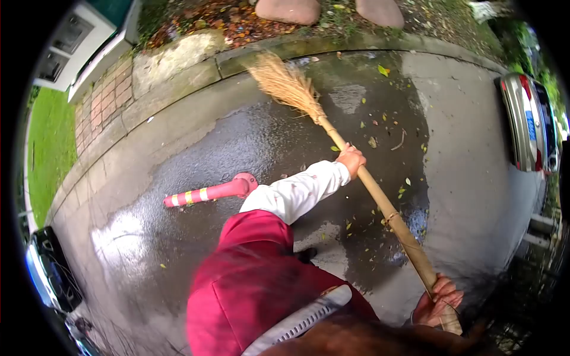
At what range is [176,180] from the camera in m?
1.197

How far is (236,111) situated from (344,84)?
83.4 centimetres

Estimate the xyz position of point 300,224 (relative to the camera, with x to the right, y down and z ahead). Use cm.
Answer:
(4.4, 32.3, 137.0)

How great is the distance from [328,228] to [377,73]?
53.15 inches

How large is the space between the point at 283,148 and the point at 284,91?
38.7 centimetres

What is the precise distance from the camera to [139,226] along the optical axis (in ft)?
4.037

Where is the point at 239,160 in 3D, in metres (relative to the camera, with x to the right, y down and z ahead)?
(-0.379, -0.144, 1.216)

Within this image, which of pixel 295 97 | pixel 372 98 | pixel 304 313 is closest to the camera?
pixel 304 313

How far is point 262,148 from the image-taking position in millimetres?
1223

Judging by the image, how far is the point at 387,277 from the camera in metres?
1.482

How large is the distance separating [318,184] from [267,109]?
972mm

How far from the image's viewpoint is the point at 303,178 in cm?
41.0

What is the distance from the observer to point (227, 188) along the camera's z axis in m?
1.141

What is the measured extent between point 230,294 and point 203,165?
124.3cm

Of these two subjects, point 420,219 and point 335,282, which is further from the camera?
point 420,219

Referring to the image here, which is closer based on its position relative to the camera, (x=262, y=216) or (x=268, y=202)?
(x=262, y=216)

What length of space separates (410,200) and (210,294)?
168.7 cm

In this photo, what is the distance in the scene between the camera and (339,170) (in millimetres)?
466

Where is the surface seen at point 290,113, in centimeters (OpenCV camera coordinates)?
(-3.2, -47.5, 122.4)

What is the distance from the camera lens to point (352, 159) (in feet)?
1.594

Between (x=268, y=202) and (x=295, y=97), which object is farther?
(x=295, y=97)

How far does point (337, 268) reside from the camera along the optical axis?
1359mm

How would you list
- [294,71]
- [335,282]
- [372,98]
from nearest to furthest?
[335,282] < [294,71] < [372,98]
